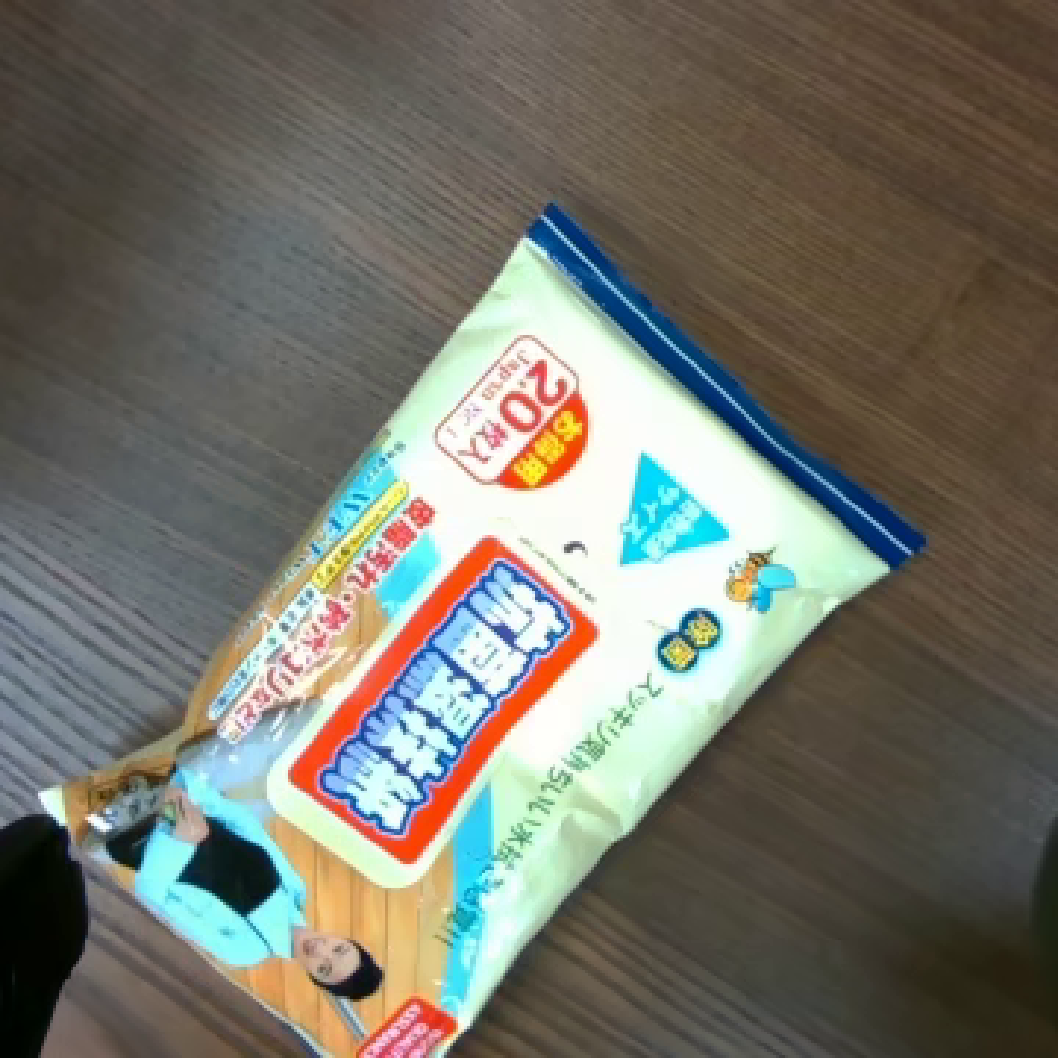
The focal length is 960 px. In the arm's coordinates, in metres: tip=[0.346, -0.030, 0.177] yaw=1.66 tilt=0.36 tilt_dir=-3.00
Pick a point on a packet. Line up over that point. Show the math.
Packet: at (580, 548)
Where the gripper would land: (563, 598)
Error right in the picture ~ 0.004 m
Error up in the picture ~ 0.014 m
Picture right, in the arm's axes = (cos(yaw), sin(yaw)) = (cos(1.66), sin(1.66)) = (-0.089, 0.996)
Picture up, in the arm's axes = (-sin(yaw), cos(yaw)) = (-0.996, -0.089)
Move = error right * picture right + error up * picture up = 0.004 * (-0.089, 0.996) + 0.014 * (-0.996, -0.089) = (-0.014, 0.003) m
New position = tip + move = (0.346, -0.030) + (-0.014, 0.003) = (0.332, -0.027) m
Length of the move = sqrt((-0.014)**2 + 0.003**2) = 0.014 m
Lined up before moving (within 0.02 m)? 0.014 < 0.02, so yes
